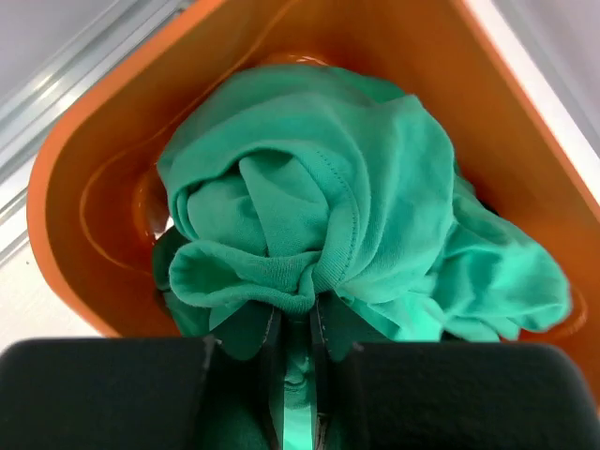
Prompt: Give me the depth of the spot at pixel 278,281.
Response: 11.3 cm.

Prompt: Need depth of the spot at pixel 511,125 from the camera.
Response: 24.2 cm.

Prompt: Seen from the camera, which is farther off, the spot at pixel 132,335 or the spot at pixel 48,211?
Response: The spot at pixel 132,335.

Prompt: Which is further off, the spot at pixel 89,187 or the spot at pixel 583,217?
Response: The spot at pixel 583,217.

Prompt: Can you tell how far the spot at pixel 361,53 is from the camera?
Response: 28.9 cm.

